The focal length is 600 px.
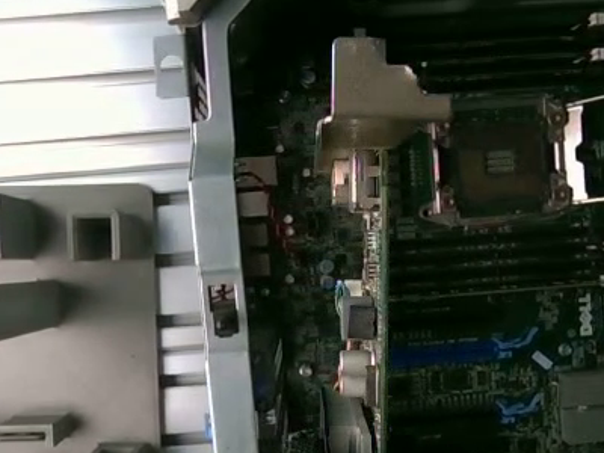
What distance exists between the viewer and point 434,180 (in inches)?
14.43

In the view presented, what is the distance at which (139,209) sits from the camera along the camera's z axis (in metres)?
0.388

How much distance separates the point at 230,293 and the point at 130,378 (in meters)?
0.197

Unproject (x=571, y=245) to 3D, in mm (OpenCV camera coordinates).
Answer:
(168, 12, 366)

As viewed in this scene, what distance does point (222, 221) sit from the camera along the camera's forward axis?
222mm

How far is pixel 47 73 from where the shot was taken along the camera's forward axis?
0.397 meters

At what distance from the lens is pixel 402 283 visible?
36.5cm

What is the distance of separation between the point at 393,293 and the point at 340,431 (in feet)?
0.730

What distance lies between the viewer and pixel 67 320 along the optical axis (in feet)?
1.263

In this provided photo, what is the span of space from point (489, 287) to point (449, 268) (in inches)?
1.13

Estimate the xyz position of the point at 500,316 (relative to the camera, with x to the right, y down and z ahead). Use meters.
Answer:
(0.125, 0.057, 0.366)

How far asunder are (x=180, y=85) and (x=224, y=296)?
8.5 centimetres

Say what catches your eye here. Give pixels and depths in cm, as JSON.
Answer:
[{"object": "green motherboard", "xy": [548, 293], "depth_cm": 36.7}]

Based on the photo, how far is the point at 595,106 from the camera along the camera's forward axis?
0.373 m

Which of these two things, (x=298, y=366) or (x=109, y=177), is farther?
(x=109, y=177)

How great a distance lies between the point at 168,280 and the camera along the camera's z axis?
38.9 cm

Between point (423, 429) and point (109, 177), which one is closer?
point (423, 429)
